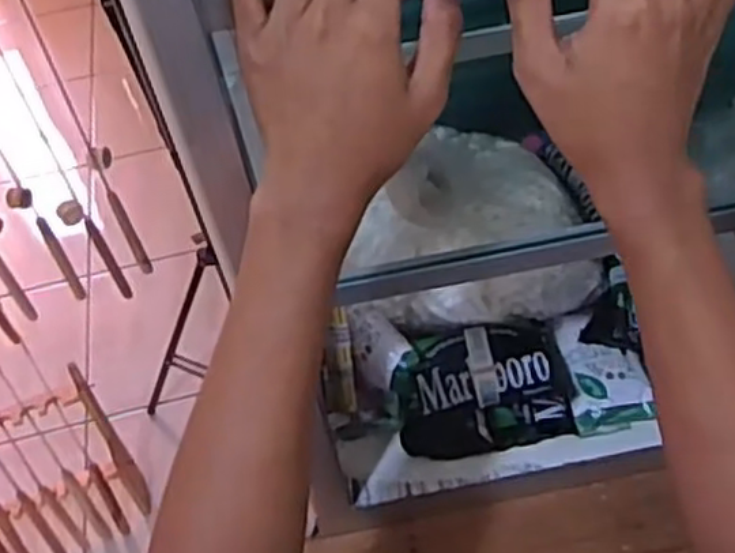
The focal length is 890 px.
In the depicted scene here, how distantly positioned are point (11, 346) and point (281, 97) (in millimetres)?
1113

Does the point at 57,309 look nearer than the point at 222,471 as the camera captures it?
No

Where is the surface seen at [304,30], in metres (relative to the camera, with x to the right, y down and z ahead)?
(-0.028, -0.107, 0.383)

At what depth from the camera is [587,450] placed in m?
0.68

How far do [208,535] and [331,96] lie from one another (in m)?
0.20

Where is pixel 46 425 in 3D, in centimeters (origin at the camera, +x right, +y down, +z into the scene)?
(-50.9, 23.5, 146.1)

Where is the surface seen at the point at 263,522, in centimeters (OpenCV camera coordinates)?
(-4.7, 11.1, 41.8)

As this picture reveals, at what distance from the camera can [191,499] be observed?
416 mm

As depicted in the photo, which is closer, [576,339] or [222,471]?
[222,471]

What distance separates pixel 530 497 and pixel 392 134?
0.40 metres

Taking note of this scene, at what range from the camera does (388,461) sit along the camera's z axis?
69.4cm

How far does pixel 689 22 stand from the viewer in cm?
36.8

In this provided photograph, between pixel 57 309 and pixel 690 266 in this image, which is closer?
pixel 690 266

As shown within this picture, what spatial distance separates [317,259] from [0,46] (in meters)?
0.83

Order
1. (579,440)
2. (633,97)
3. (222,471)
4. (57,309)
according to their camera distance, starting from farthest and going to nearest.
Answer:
(57,309), (579,440), (222,471), (633,97)

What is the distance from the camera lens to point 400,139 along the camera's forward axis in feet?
1.32

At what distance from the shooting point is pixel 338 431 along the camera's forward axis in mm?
703

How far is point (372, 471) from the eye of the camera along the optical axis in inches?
27.66

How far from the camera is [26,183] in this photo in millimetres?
1210

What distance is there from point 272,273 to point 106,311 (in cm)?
107.6

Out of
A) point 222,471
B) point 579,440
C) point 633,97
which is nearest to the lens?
point 633,97

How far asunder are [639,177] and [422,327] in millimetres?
354

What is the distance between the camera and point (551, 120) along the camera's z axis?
15.39 inches
